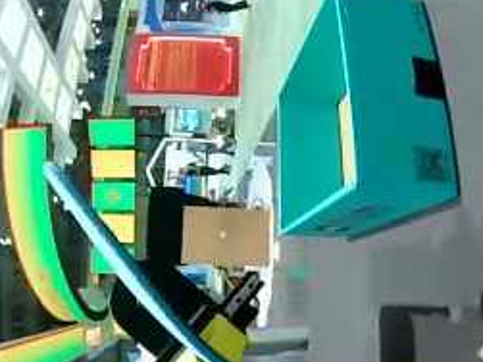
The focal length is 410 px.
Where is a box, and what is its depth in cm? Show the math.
Position in the image: (224, 237)
Edges: (225, 267), (228, 209)
Apparent span = √((228 - 225)² + (267 - 209)²) = 58 px
Real span ≈ 74.8 cm
Distance from the camera = focal length · real span / apparent span = 410 · 74.8 / 58 = 528.8 cm
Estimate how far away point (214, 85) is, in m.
7.180
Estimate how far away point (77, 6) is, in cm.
733.5
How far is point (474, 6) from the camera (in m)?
0.374
